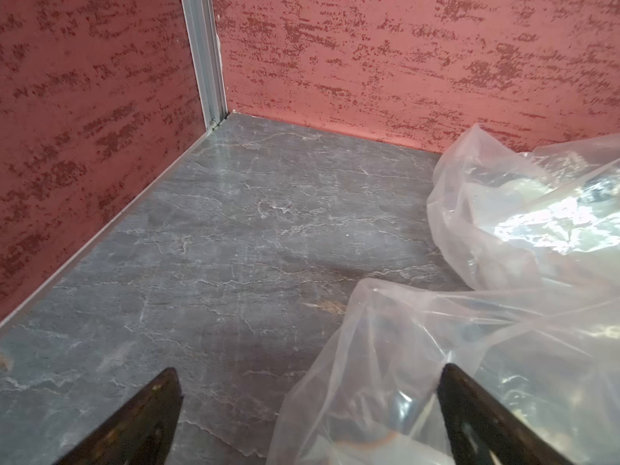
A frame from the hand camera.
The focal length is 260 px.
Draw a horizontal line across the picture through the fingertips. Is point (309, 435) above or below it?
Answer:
below
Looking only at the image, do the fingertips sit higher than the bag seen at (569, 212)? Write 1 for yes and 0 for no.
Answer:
0
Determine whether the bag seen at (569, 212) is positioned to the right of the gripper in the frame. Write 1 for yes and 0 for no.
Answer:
1
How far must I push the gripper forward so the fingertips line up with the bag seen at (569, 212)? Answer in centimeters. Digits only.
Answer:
16.9
